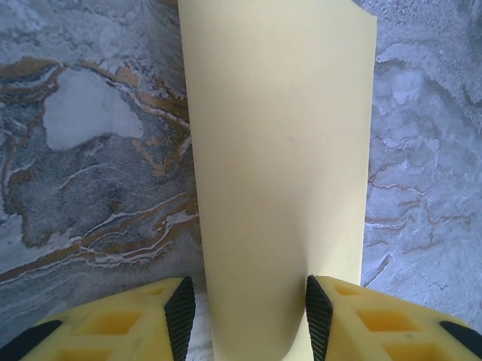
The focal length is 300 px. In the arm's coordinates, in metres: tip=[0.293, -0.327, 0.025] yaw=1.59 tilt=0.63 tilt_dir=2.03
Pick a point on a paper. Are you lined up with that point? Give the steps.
Paper: at (280, 71)
Going straight down, the gripper lands at: (248, 291)
Offset right in the picture ≈ 0.012 m
Offset up in the picture ≈ 0.068 m
Picture right, in the arm's axes = (cos(yaw), sin(yaw)) = (cos(1.59), sin(1.59)) = (-0.019, 1.000)
Picture up, in the arm's axes = (-sin(yaw), cos(yaw)) = (-1.000, -0.019)
Move = offset right · picture right + offset up · picture up = 0.012 · (-0.019, 1.000) + 0.068 · (-1.000, -0.019) = (-0.068, 0.011) m
Target = tip + move = (0.293, -0.327) + (-0.068, 0.011) = (0.225, -0.316) m
Distance to move = √((-0.068)² + 0.011²) = 0.069 m
Lined up (within 0.02 m)? 0.069 ≥ 0.02, so no
